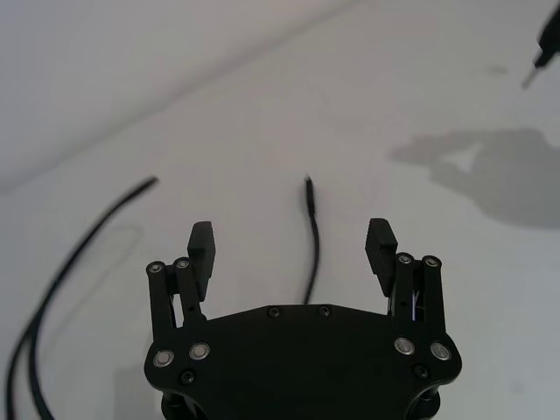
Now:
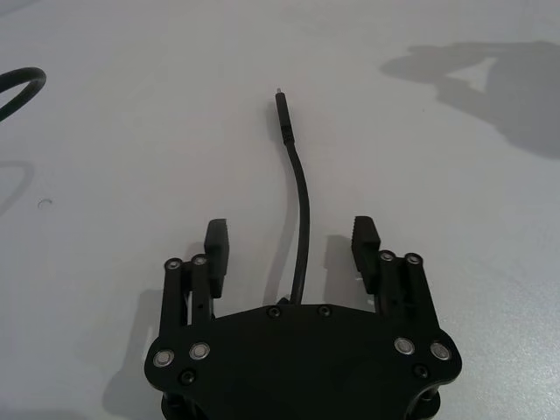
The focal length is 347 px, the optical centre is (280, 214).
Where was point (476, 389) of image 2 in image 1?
hidden
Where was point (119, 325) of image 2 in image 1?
hidden
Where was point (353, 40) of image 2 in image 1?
[369, 133]
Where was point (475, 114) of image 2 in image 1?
[459, 191]
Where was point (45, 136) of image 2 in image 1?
[149, 208]
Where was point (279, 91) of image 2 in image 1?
[308, 177]
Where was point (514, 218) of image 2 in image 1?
[477, 274]
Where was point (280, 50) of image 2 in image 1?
[313, 142]
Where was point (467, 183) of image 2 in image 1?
[443, 246]
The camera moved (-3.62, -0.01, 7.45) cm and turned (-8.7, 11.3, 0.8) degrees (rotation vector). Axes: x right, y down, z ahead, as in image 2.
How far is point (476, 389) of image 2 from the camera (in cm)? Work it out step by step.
Same point in image 1: hidden, so can't triangulate
Depth ≈ 13.3 cm
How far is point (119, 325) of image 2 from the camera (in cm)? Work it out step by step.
Same point in image 1: hidden, so can't triangulate
Depth ≈ 15.8 cm
